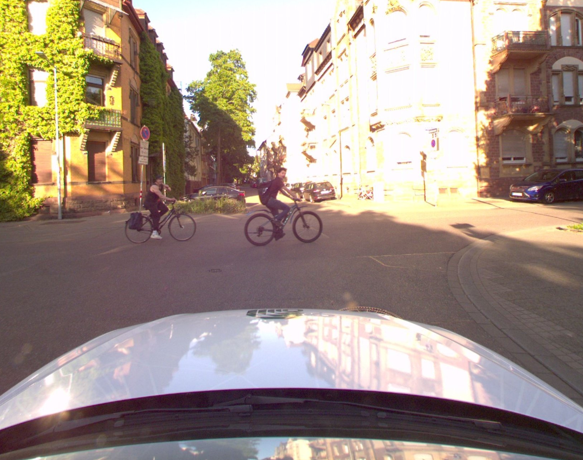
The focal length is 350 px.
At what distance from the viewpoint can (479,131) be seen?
1981 centimetres

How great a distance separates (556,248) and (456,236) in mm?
2140

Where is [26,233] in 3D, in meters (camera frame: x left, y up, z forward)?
(9.43, -0.14, 11.89)

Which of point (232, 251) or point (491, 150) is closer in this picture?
point (232, 251)

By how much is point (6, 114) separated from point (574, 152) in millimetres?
30671

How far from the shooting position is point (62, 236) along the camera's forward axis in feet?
35.1

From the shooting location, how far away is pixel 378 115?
2020 cm

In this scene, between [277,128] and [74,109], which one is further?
[277,128]

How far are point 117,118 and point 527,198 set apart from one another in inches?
806

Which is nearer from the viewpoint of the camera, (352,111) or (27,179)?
(27,179)

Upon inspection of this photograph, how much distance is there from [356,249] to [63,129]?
49.7 feet

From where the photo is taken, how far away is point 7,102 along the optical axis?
568 inches

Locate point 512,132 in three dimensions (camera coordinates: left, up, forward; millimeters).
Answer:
(-12726, 5666, 20267)

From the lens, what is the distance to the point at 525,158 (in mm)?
20699

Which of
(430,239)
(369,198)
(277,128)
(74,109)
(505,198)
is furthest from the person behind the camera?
(277,128)

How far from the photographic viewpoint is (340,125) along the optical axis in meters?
27.4

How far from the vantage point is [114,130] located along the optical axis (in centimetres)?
1640

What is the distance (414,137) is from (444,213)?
736 cm

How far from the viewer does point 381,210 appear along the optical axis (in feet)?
54.7

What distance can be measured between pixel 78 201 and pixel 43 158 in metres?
2.63

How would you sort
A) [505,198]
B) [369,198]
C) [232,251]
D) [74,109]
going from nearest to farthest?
[232,251], [74,109], [505,198], [369,198]

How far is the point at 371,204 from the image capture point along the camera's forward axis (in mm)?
19698

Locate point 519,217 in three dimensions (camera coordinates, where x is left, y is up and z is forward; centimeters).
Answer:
(-728, 47, 1167)
